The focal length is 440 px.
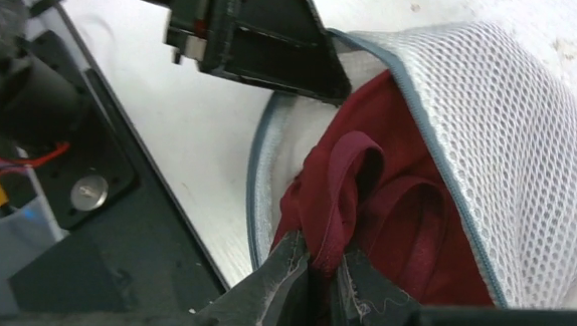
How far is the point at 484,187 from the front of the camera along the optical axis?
5.86 inches

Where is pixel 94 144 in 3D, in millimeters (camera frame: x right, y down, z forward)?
(-155, -14, 367)

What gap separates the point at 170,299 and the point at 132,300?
0.095ft

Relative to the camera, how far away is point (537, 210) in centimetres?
16.1

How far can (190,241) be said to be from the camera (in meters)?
0.320

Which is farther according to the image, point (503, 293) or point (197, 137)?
point (197, 137)

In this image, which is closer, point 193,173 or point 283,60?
point 283,60

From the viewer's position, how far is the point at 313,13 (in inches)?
8.76

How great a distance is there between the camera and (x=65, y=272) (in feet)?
1.096

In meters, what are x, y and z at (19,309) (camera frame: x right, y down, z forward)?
(-0.197, 0.108, 0.331)

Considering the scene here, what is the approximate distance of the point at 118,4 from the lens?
0.440 meters

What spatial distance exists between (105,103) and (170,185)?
0.349 feet

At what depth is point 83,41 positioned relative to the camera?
43.2 cm

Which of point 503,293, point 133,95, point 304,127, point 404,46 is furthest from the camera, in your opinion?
point 133,95

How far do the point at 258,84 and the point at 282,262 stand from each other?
0.422 ft

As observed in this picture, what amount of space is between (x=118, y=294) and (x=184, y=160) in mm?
108

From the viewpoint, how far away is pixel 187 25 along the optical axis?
0.188 metres
